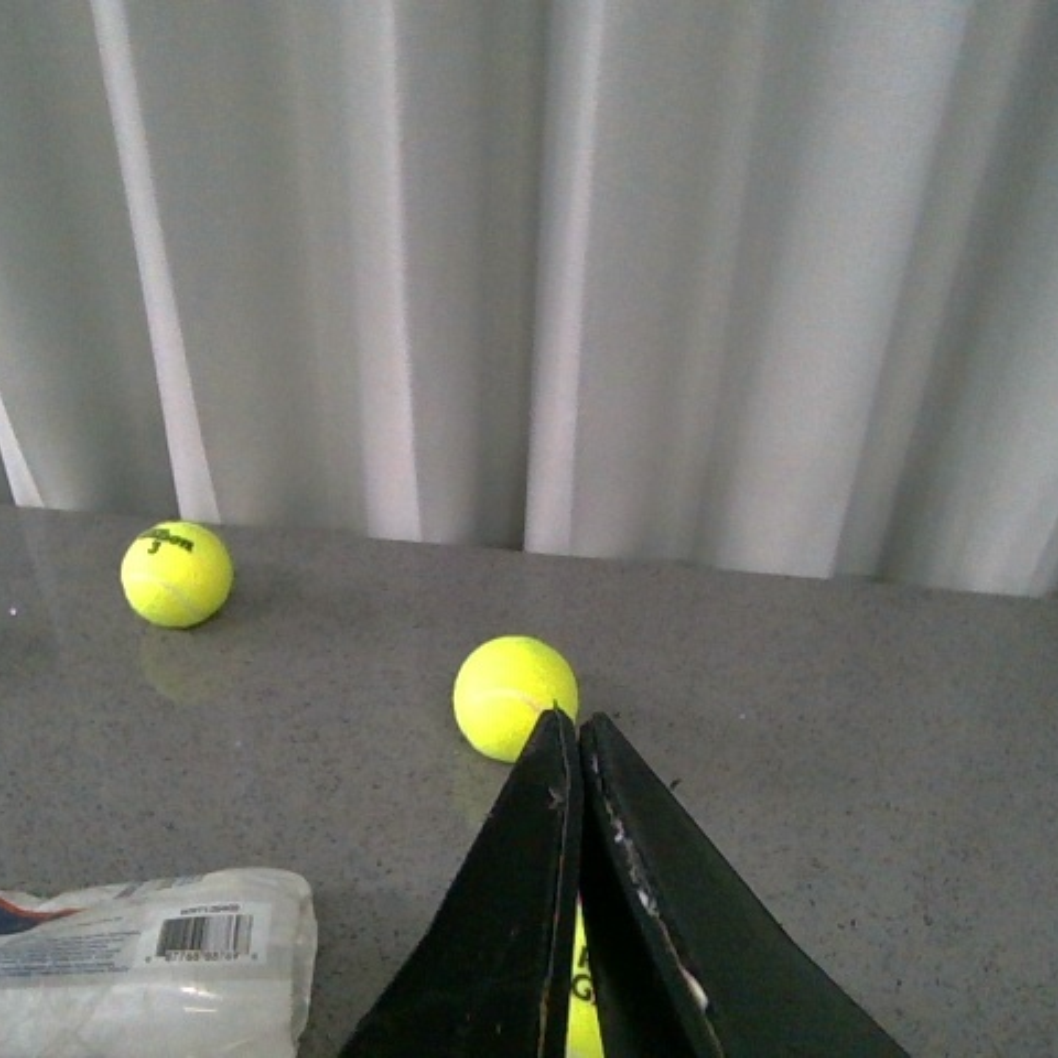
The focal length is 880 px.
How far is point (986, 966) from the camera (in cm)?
38.3
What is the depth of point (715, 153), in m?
0.538
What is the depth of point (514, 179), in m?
0.568
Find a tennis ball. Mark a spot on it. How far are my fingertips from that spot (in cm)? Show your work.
Where the fingertips would meet: pixel (552, 737), depth ≈ 10.0 cm
Tennis ball: pixel (177, 571), depth ≈ 55.2 cm
Ahead = object depth − fingertip depth = 55.2 − 10.0 = 45.2 cm
Right of the fingertips ≈ -20.1 cm
Down from the fingertips ≈ -0.2 cm
Distance = √(ahead² + right² + down²) = √(45.2² + (-20.1)² + (-0.2)²) = 49.5 cm
